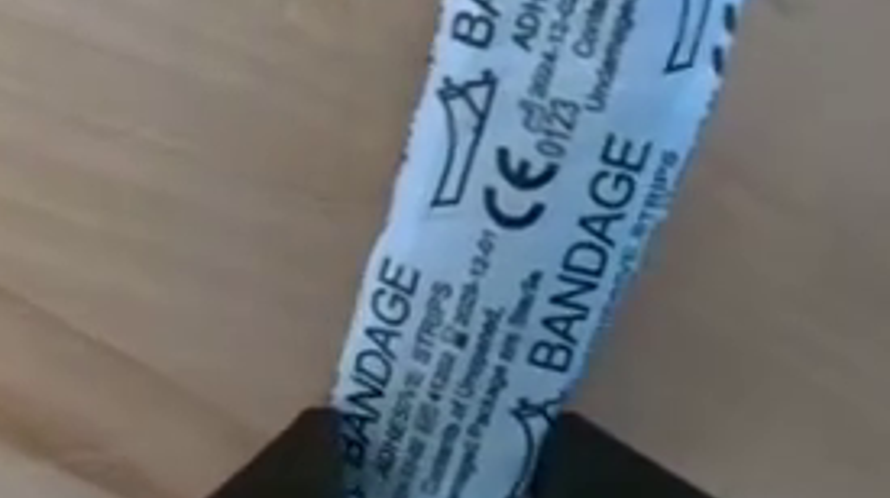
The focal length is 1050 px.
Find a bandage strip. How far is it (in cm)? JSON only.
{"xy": [567, 127], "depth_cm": 9.1}
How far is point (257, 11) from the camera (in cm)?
9.4
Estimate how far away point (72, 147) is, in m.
0.097
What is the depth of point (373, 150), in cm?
9.7
